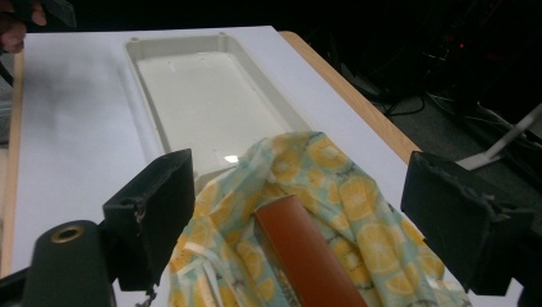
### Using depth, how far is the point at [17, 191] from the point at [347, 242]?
The vector from the point at [17, 191] to the point at [347, 242] has a length of 14.6 inches.

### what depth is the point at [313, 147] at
The camera sees the point at [313, 147] at a depth of 13.0 inches.

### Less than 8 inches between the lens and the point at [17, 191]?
Nope

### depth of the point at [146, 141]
Looking through the camera, the point at [146, 141] is about 15.0 inches away.

